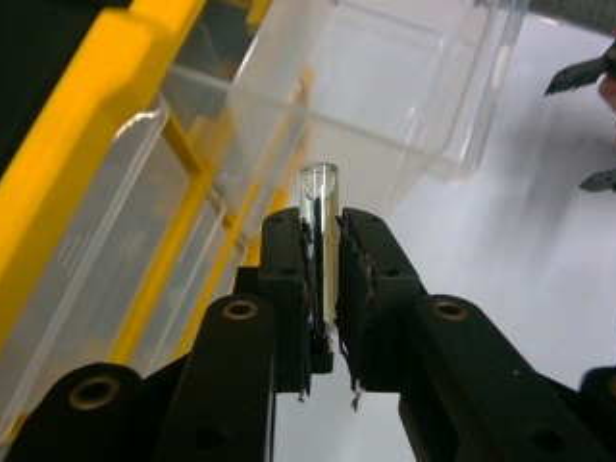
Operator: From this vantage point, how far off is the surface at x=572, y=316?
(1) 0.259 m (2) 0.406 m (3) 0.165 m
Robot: (2) 0.406 m
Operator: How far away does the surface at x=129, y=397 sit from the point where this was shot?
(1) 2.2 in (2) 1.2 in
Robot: (1) 2.2 in
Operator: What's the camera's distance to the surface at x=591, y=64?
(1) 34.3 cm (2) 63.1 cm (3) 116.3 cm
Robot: (1) 34.3 cm
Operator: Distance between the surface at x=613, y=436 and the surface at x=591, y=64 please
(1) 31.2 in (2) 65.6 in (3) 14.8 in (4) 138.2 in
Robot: (3) 14.8 in
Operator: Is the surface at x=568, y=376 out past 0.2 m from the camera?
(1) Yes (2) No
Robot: (1) Yes
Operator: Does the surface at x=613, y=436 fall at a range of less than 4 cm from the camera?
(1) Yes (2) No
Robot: (2) No
